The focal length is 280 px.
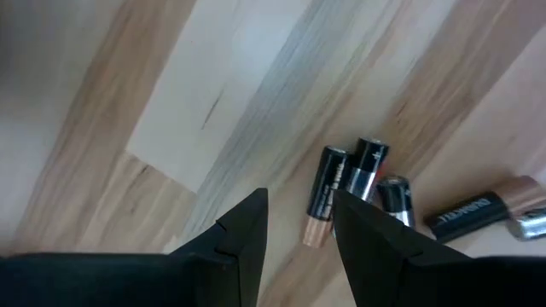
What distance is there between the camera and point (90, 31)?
13.2cm

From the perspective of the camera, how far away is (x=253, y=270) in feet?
0.253

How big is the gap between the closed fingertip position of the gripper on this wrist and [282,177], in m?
0.035

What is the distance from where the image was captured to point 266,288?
157 mm

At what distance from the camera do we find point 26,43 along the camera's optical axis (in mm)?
135

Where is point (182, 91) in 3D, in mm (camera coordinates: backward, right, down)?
(-136, -46, -32)

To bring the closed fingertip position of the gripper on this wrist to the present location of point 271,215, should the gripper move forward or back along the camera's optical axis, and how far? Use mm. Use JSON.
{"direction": "forward", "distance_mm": 38}

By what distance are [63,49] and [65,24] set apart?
1.2 cm

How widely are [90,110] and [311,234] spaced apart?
131 mm

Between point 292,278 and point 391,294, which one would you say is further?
point 292,278

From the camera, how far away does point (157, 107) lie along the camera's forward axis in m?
0.138

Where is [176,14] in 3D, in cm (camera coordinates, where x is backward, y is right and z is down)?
(-12.8, -4.6, -6.7)

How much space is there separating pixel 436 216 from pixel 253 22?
129mm

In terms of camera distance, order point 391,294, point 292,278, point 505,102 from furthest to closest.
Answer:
point 292,278, point 505,102, point 391,294

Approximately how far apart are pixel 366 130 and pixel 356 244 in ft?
0.228

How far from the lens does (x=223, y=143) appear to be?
14.1 centimetres

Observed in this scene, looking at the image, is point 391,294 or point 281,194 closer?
point 391,294

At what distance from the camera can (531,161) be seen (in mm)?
133

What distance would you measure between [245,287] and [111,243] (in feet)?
0.415

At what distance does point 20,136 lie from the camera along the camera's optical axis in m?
0.146

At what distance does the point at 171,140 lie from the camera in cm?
14.2

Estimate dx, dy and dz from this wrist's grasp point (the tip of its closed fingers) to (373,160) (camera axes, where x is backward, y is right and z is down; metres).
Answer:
(-0.013, 0.033, -0.018)

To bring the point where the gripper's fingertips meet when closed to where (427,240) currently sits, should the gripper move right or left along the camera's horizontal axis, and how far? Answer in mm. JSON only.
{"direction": "right", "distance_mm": 26}

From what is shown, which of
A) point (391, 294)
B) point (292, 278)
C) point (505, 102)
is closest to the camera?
point (391, 294)

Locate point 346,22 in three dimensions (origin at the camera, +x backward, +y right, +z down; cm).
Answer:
(-12.5, 3.2, -6.1)

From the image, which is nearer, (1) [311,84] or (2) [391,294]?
(2) [391,294]

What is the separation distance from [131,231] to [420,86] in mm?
169
